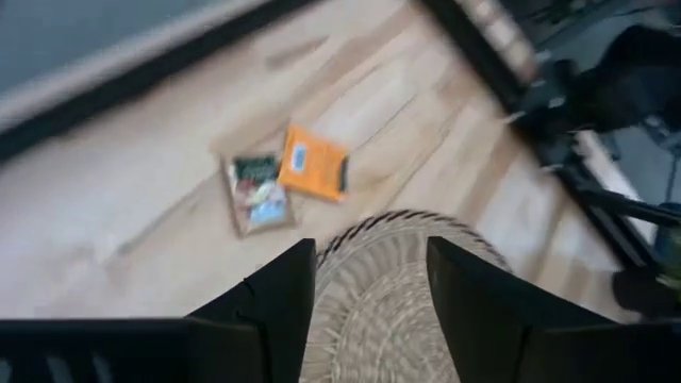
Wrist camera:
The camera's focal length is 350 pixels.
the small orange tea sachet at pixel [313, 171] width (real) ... 7.1 cm
